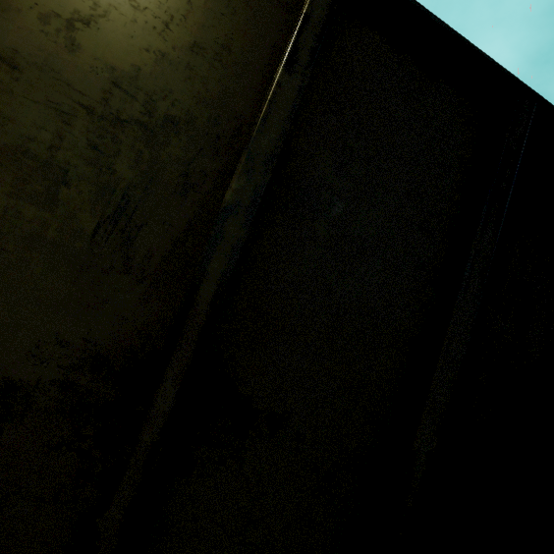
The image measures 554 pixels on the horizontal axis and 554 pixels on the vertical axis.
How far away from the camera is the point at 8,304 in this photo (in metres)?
1.08

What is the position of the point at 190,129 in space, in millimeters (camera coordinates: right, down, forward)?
(-337, -578, 1259)

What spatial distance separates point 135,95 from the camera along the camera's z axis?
1.21 metres

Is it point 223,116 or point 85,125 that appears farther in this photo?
point 223,116

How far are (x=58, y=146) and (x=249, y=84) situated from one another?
762mm

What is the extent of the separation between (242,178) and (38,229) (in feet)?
2.38

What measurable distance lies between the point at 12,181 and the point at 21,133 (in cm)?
17

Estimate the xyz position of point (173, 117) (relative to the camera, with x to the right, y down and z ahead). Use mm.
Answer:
(-397, -615, 1246)

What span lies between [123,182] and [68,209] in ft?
0.68

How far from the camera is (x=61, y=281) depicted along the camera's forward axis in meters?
1.12

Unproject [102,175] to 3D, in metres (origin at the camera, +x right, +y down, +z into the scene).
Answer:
(-0.63, -0.37, 1.17)

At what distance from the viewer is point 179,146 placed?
4.09 feet

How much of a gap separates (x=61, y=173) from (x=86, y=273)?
14.2 inches

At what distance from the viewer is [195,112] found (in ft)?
4.16

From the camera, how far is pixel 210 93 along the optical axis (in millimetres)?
1287

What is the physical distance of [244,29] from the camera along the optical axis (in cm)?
133

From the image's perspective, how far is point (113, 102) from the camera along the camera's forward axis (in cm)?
119

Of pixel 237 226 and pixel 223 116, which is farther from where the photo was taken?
pixel 223 116

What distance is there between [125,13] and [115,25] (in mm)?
62

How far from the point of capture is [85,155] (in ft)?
3.82

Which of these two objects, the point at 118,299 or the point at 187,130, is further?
the point at 187,130
